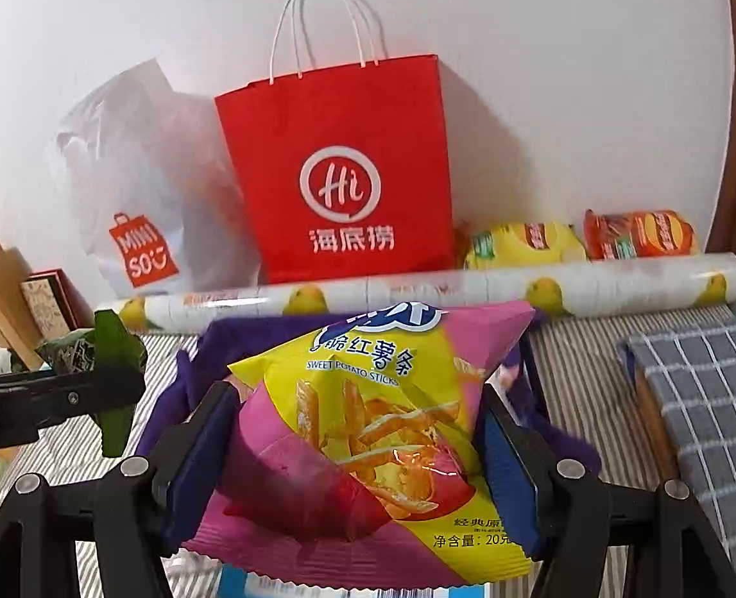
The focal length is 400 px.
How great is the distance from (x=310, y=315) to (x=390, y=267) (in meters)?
0.106

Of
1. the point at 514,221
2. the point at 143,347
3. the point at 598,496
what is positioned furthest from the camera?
the point at 514,221

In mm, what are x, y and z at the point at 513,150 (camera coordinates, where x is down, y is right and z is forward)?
(-188, 187, 457)

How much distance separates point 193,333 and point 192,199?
0.167 metres

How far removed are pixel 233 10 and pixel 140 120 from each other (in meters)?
0.183

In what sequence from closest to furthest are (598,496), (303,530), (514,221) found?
1. (598,496)
2. (303,530)
3. (514,221)

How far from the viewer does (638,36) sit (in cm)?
32.7

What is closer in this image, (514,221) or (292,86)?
(292,86)

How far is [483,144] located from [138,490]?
19.57 inches

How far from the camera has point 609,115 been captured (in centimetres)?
40.5

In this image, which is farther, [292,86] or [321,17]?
[321,17]

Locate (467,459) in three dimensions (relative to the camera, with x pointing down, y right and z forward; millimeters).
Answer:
(42, 26, 96)

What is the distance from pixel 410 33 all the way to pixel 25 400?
47.7cm

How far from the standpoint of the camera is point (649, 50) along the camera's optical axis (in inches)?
13.16

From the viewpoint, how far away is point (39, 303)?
2.238 ft

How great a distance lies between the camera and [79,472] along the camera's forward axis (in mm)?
307

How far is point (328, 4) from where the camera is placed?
364mm

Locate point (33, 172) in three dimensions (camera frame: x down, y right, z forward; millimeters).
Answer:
(-240, -648, 532)

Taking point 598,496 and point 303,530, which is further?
point 303,530

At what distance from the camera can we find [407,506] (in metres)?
0.091

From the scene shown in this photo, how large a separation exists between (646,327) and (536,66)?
0.333 metres

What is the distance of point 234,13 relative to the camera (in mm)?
371

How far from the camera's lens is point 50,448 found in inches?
13.11
